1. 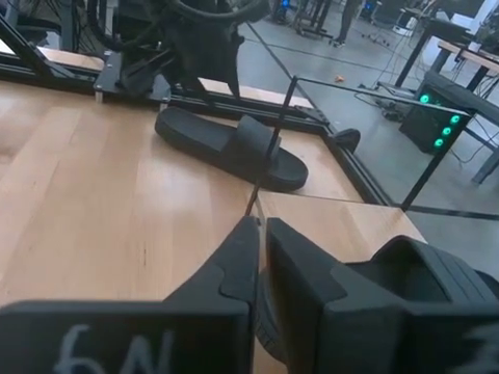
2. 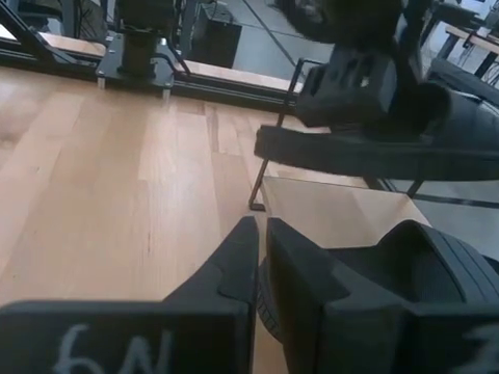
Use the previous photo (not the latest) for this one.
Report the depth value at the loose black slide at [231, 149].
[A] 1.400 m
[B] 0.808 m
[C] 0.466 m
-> C
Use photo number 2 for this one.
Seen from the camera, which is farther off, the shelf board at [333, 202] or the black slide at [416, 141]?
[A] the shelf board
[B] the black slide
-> A
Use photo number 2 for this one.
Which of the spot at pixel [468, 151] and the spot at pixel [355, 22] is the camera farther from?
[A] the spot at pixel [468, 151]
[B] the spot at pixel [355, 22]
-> A
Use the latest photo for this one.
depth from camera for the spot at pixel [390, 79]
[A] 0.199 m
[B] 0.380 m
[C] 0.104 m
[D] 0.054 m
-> A
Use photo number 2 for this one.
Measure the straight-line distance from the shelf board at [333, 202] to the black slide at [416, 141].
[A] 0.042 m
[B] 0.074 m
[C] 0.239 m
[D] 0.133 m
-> D
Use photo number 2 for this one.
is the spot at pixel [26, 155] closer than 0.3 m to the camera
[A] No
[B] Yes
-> A
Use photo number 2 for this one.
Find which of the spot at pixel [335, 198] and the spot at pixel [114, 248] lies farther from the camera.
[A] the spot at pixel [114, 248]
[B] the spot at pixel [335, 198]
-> B
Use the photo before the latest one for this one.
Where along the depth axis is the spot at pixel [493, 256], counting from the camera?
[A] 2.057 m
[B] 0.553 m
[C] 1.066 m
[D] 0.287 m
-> A
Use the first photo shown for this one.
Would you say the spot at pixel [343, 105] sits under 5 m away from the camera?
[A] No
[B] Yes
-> B
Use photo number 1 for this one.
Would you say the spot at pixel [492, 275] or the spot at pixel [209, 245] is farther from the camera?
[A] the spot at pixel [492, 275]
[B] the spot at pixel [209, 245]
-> A
